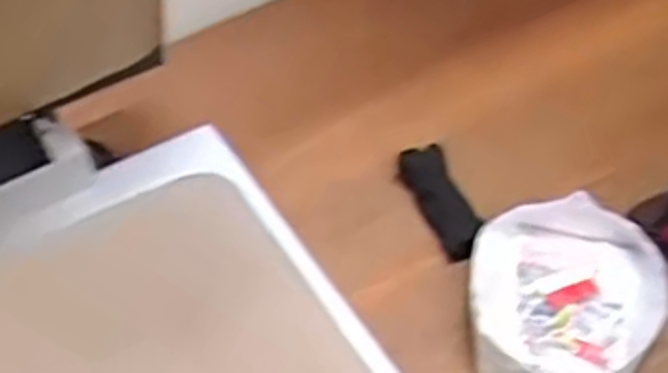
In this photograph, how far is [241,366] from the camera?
2.543 feet

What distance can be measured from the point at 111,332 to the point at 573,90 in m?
0.671

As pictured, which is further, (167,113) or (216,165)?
(167,113)

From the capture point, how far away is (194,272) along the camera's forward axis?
81.9cm

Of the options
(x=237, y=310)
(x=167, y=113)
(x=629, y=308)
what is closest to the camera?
(x=237, y=310)

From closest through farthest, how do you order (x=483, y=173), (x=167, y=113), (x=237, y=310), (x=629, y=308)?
(x=237, y=310)
(x=629, y=308)
(x=167, y=113)
(x=483, y=173)

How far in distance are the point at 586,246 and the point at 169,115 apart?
1.539ft

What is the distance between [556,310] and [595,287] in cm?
4.9

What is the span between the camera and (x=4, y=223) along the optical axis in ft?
2.988

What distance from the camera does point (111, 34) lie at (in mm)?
913

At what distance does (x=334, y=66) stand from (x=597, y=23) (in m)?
0.307

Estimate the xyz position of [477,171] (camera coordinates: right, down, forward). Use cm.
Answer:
(17.3, -1.8, 126.2)

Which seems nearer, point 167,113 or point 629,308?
point 629,308

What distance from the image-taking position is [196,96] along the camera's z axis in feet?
3.812

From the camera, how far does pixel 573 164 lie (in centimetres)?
125.2

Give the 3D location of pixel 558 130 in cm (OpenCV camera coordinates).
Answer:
(26.8, -6.7, 124.1)

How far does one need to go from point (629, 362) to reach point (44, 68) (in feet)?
1.840

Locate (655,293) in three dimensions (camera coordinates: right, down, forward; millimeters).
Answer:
(280, 93, 898)

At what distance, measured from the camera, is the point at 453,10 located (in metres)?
1.425

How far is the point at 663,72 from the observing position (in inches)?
48.60

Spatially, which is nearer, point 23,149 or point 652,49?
point 23,149

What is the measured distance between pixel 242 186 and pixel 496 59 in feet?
1.277

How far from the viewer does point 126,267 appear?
80.4cm
